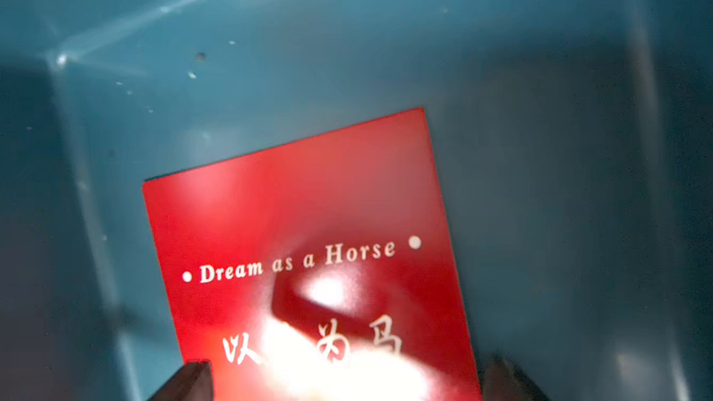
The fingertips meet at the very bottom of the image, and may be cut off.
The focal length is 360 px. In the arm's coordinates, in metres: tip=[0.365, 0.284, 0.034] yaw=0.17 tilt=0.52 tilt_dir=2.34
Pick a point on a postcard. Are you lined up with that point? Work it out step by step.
Postcard: at (301, 218)
Where the gripper would land: (364, 352)
Offset right in the image ≈ -0.020 m
Offset up in the image ≈ 0.038 m
Image right, in the arm's axes = (cos(yaw), sin(yaw)) = (cos(0.17), sin(0.17)) = (0.986, 0.169)
Image up, in the arm's axes = (-sin(yaw), cos(yaw)) = (-0.169, 0.986)
Move = offset right × image right + offset up × image up = -0.020 × (0.986, 0.169) + 0.038 × (-0.169, 0.986) = (-0.026, 0.034) m
Target = tip + move = (0.365, 0.284) + (-0.026, 0.034) = (0.339, 0.318) m
Length of the move = √((-0.026)² + 0.034²) = 0.043 m
Lined up (within 0.02 m)? 0.043 ≥ 0.02, so no
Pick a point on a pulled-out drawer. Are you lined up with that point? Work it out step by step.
Pulled-out drawer: at (538, 189)
Where the gripper would land: (364, 352)
Offset right in the image ≈ 0.046 m
Offset up in the image ≈ 0.048 m
Image right, in the arm's axes = (cos(yaw), sin(yaw)) = (cos(0.17), sin(0.17)) = (0.986, 0.169)
Image up, in the arm's axes = (-sin(yaw), cos(yaw)) = (-0.169, 0.986)
Move = offset right × image right + offset up × image up = 0.046 × (0.986, 0.169) + 0.048 × (-0.169, 0.986) = (0.037, 0.055) m
Target = tip + move = (0.365, 0.284) + (0.037, 0.055) = (0.402, 0.339) m
Length of the move = √(0.037² + 0.055²) = 0.066 m
Lined up (within 0.02 m)? 0.066 ≥ 0.02, so no
